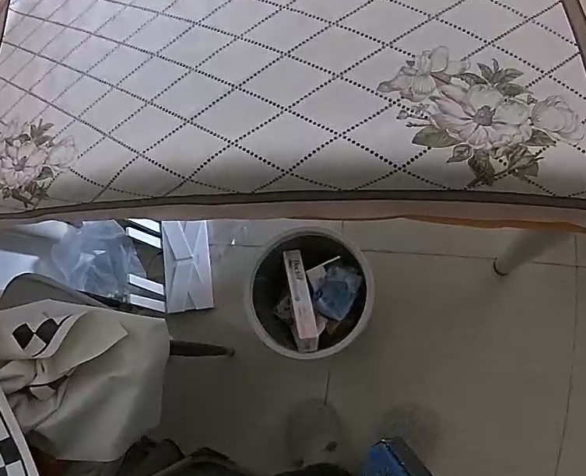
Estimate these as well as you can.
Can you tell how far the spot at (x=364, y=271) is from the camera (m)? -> 0.872 m
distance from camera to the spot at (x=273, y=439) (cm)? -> 108.1 cm
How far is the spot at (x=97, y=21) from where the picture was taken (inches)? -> 20.5 in
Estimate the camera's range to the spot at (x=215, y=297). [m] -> 1.196 m
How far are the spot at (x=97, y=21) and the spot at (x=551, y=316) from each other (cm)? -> 104.2 cm
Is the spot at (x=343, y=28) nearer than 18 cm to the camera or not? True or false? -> false
